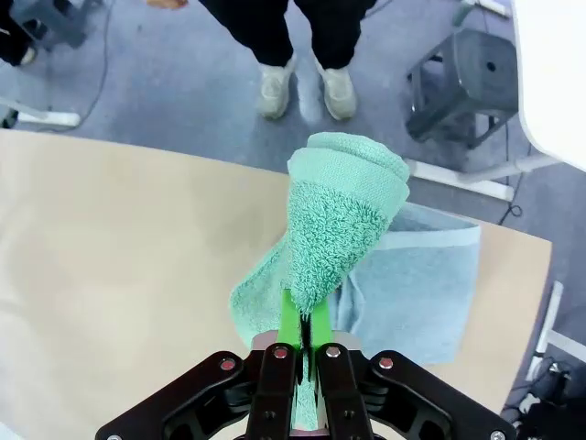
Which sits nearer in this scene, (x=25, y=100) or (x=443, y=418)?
(x=443, y=418)

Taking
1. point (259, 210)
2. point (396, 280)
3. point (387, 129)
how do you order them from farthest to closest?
point (387, 129) > point (259, 210) > point (396, 280)

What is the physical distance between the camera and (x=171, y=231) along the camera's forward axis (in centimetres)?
38.4

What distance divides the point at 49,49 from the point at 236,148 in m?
1.372

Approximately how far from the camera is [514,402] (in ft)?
4.088

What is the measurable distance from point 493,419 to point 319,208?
99 millimetres

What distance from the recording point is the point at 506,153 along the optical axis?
4.058 feet

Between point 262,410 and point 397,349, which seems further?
point 397,349

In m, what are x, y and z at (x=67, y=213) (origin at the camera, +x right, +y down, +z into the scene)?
(-0.321, -0.021, 0.389)

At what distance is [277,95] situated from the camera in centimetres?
120.1

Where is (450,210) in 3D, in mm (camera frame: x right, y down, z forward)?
(633, -71, 1254)

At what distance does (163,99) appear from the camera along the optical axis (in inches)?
50.90

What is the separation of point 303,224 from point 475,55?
3.393 feet

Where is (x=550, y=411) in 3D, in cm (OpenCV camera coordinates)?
(121.6, 87.2, 104.8)

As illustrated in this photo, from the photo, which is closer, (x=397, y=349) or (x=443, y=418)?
(x=443, y=418)

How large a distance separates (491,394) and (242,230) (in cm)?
41.4

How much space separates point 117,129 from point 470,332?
149.9 centimetres

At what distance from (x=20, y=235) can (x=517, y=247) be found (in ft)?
2.382

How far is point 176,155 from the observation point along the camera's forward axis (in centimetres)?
38.5

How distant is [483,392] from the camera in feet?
1.220

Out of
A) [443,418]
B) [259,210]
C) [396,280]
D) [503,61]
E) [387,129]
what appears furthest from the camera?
[387,129]

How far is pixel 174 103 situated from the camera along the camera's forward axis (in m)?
1.291

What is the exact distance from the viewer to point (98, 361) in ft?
1.277
